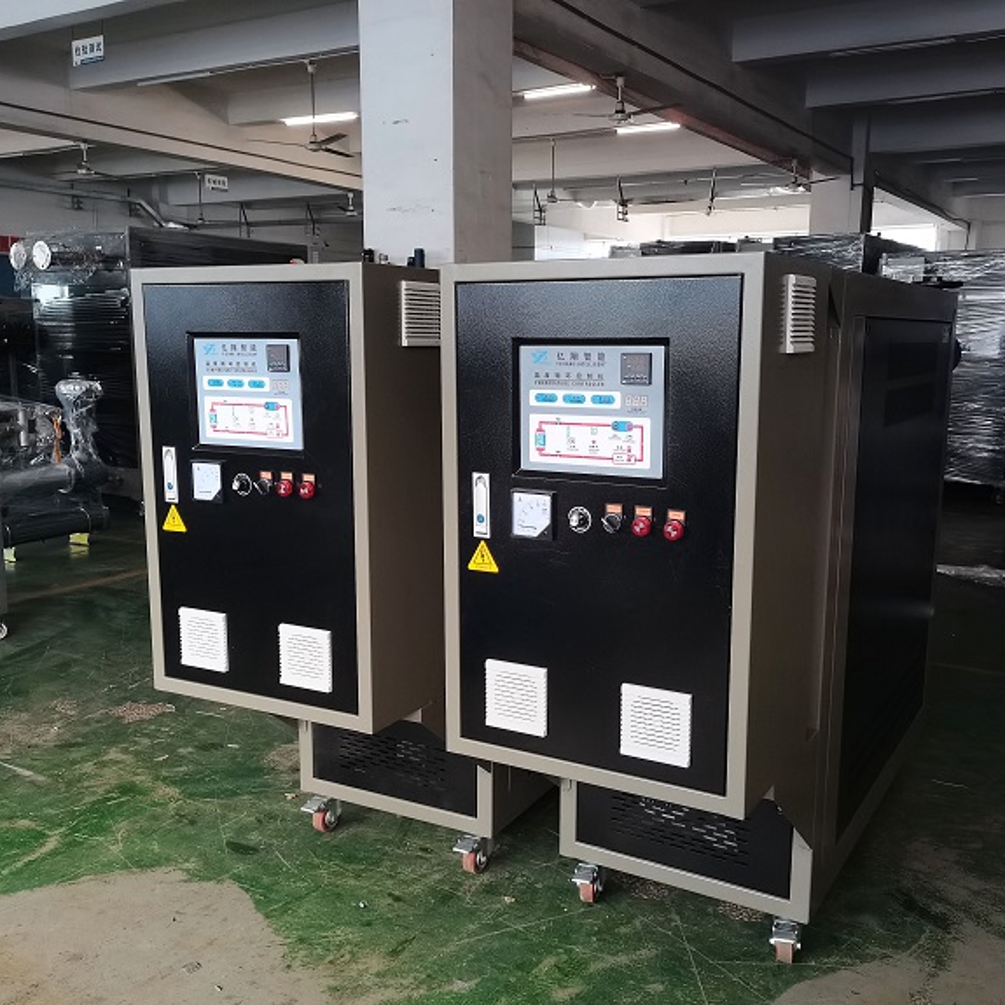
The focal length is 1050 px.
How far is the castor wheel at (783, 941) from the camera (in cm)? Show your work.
Opposite edges: (785, 919), (785, 964)
Real size ≈ 9.0 cm
Size in pixels = 964 - 919 = 45 px
Depth = focal length × real size / size in pixels = 1050 × 9.0 / 45 = 210.0 cm
